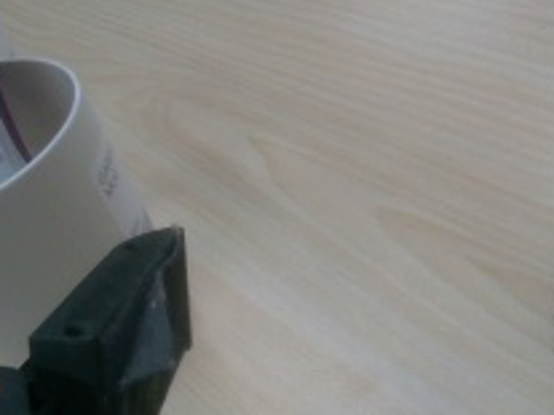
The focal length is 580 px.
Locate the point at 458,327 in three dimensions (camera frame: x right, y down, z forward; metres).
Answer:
(0.065, 0.043, 0.201)

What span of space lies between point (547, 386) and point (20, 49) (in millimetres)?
407

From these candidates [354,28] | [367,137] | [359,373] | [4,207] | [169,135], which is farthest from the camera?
[354,28]

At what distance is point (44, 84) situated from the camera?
201 mm

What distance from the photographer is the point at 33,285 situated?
17.0 cm

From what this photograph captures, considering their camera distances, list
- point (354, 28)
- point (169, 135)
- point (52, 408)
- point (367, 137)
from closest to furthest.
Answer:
1. point (52, 408)
2. point (367, 137)
3. point (169, 135)
4. point (354, 28)

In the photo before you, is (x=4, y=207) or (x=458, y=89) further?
(x=458, y=89)

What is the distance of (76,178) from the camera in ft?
0.54

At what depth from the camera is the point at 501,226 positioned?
0.742 feet

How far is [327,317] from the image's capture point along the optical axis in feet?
0.71

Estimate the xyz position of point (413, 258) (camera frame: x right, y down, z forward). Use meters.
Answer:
(0.054, 0.020, 0.226)

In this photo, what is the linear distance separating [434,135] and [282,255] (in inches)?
3.71

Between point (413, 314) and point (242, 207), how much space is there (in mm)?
97

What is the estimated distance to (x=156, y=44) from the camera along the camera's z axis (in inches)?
15.45

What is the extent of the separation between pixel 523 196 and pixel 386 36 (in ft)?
0.48

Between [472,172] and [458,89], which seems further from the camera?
[458,89]

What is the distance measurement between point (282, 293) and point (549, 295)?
100 mm

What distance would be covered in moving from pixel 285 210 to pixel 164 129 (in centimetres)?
10.2

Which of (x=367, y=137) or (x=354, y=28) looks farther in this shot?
(x=354, y=28)

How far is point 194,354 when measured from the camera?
220 mm

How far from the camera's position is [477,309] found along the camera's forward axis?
204mm

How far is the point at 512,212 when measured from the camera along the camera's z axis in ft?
0.75

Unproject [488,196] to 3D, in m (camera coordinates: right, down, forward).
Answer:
(0.089, -0.004, 0.238)
